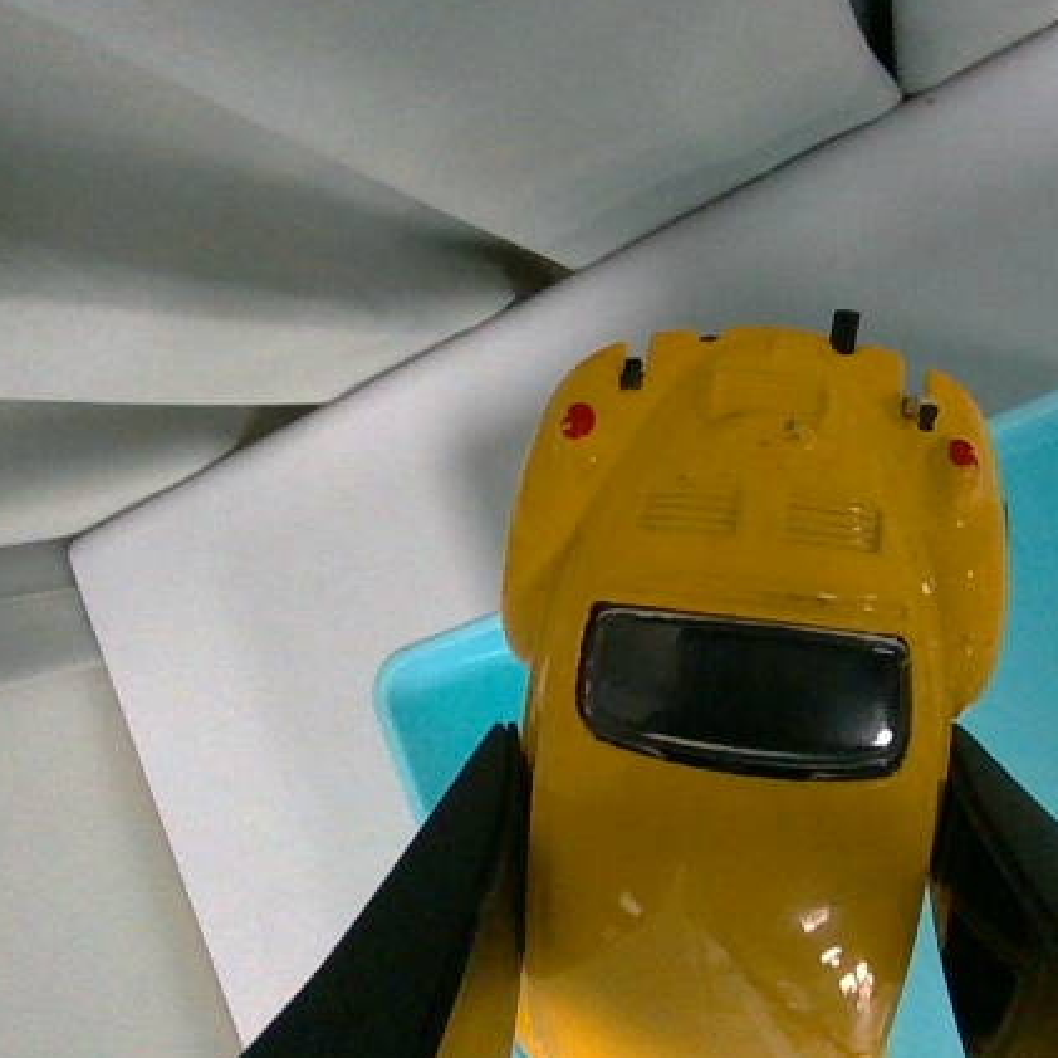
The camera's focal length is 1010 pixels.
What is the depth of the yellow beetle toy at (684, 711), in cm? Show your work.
Physical size: about 3.6 cm
Opposite edges: (526, 711), (958, 711)
Size in pixels = 958 - 526 = 432 px
Distance from the camera = focal length * physical size / size in pixels = 1010 * 3.6 / 432 = 8.4 cm
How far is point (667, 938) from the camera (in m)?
0.084
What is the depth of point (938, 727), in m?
0.082
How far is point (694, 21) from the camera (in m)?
0.182
